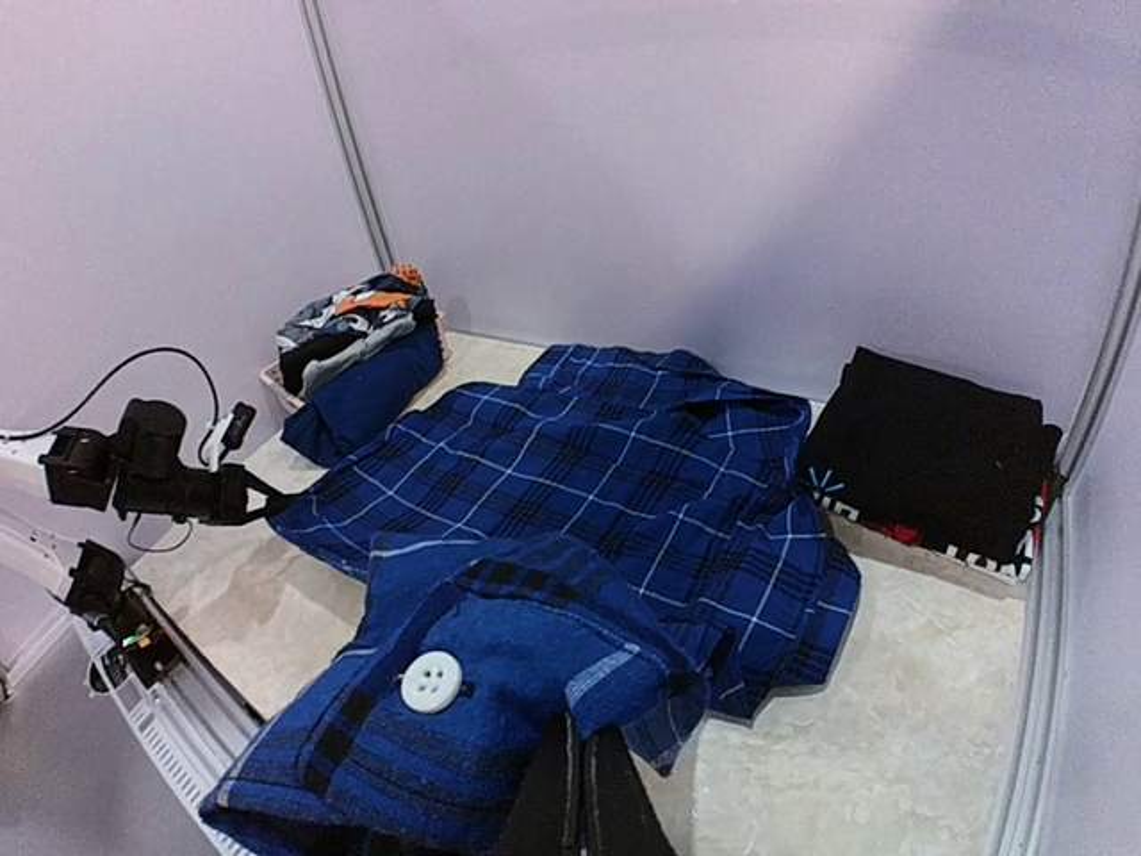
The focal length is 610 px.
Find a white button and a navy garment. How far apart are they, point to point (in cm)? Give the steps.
White button: at (430, 685), depth: about 9.8 cm
Navy garment: at (350, 411), depth: about 86.4 cm
Difference in the image plane: about 31.4 cm
Depth difference = 86.4 - 9.8 = 76.6 cm
Total distance = sqrt(difference in the image plane^2 + depth difference^2) = sqrt(31.4^2 + 76.6^2) = 82.8 cm
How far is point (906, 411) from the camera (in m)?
0.598
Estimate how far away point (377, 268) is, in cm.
114.2
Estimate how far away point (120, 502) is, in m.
0.513
